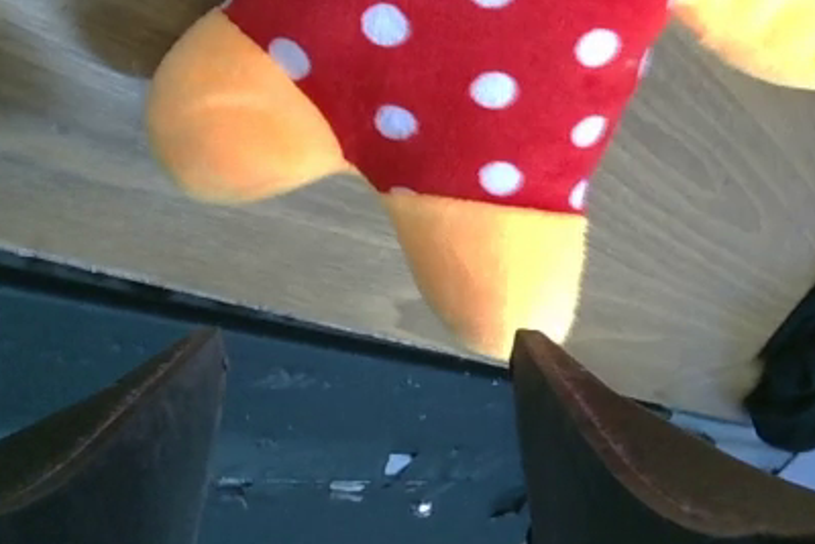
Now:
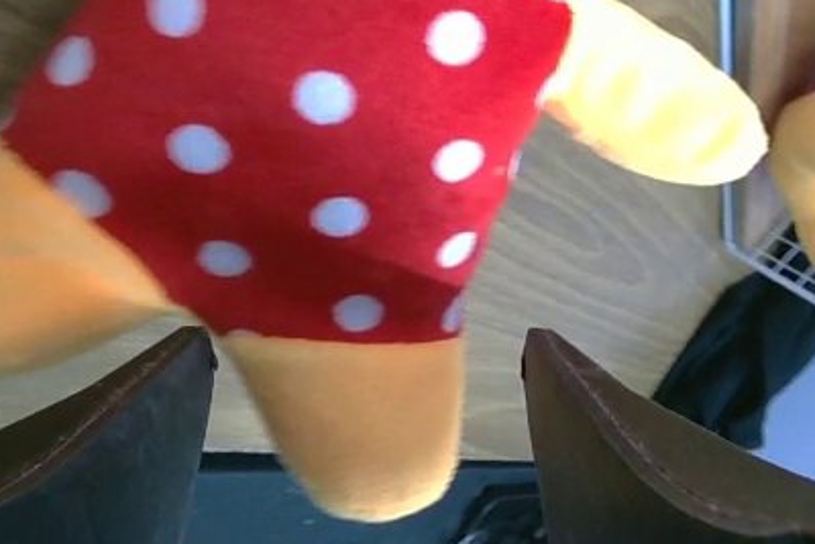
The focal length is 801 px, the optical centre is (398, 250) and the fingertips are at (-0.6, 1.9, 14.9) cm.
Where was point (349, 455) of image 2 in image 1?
[484, 296]
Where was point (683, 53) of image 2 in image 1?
out of view
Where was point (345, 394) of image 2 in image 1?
[484, 246]
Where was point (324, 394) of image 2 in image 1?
[467, 245]
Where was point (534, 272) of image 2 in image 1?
[652, 204]
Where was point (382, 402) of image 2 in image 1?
[514, 257]
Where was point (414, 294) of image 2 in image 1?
[550, 167]
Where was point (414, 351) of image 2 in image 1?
[544, 218]
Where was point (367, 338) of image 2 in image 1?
[506, 201]
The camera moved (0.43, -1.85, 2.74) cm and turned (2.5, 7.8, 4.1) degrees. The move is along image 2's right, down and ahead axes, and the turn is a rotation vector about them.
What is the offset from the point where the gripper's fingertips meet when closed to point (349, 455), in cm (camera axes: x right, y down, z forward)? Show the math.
In image 1: (484, 296)
Lens distortion: small
Without the rotation = (484, 296) rotated by (-2.5, -7.8, -4.1) degrees = (379, 328)
Parallax in y = 328 - 455 = -127 px
Pixels from centre = 328 - 250 = 78 px
Depth = (focal length * move down - pixels from centre * move ahead) / parallax = (801 * (-1.85) - 78 * 2.74) / (-127) = (-1481.85 - 213.72) / (-127) = -1695.57 / (-127) = 13.4 cm
Right of the camera = (x - centre x) * depth / focal length = (349 - 398) * 13.4 / 801 = -0.8 cm
Down from the camera = (y - centre y) * depth / focal length = (455 - 250) * 13.4 / 801 = 3.4 cm
Offset = (right, down, depth) - fingertips = (-0.8, 3.4, 13.4) - (-0.6, 1.9, 14.9) = (-0.2, 1.5, -1.5) cm
Between the fingers? yes
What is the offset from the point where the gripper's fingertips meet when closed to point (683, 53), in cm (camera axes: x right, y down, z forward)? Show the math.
In image 1: out of view, so can't triangulate
Estimated depth ≈ 13.0 cm
Right of the camera = (x - centre x) * depth / focal length = (683 - 398) * 13.0 / 801 = 4.6 cm
Down from the camera = (y - centre y) * depth / focal length = (53 - 250) * 13.0 / 801 = -3.2 cm
Offset = (right, down, depth) - fingertips = (4.6, -3.2, 13.0) - (-0.6, 1.9, 14.9) = (5.2, -5.1, -1.9) cm
Between the fingers? no
